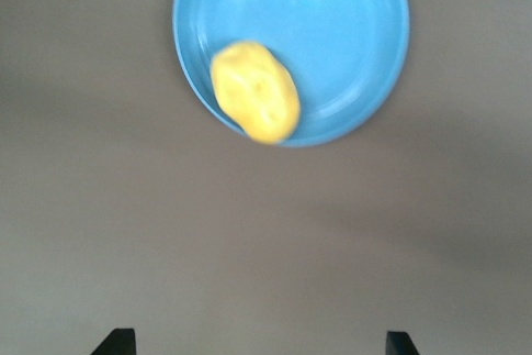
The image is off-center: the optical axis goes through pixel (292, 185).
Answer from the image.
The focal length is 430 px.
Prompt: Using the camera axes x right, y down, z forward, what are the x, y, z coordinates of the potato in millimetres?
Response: -30, -78, 352

